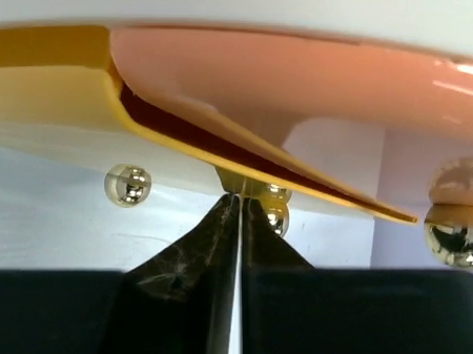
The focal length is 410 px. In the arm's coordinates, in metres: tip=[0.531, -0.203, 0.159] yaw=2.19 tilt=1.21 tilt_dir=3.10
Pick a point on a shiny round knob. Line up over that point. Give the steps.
Shiny round knob: at (127, 184)
Going straight down, the gripper lands at: (30, 181)
Gap right in the picture ≈ 0.014 m
Gap up in the picture ≈ 0.001 m
Picture right, in the arm's axes = (cos(yaw), sin(yaw)) = (cos(2.19), sin(2.19)) = (-0.580, 0.814)
Picture up, in the arm's axes = (-sin(yaw), cos(yaw)) = (-0.814, -0.580)
Move = gap right * picture right + gap up * picture up = 0.014 * (-0.580, 0.814) + 0.001 * (-0.814, -0.580) = (-0.009, 0.011) m
Target = tip + move = (0.531, -0.203) + (-0.009, 0.011) = (0.522, -0.192) m
Distance to move = sqrt((-0.009)^2 + 0.011^2) = 0.014 m
Lined up already (within 0.02 m)? 0.014 < 0.02, so yes
